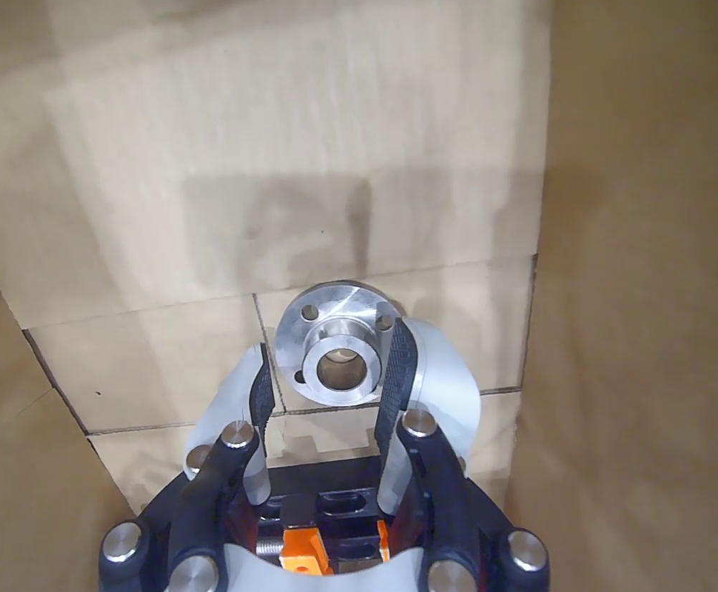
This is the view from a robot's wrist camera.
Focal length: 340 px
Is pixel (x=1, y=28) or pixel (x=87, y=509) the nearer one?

pixel (x=1, y=28)

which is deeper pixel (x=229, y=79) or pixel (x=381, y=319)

pixel (x=381, y=319)

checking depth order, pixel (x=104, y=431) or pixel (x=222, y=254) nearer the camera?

pixel (x=222, y=254)

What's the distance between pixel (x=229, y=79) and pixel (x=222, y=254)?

about 61 mm

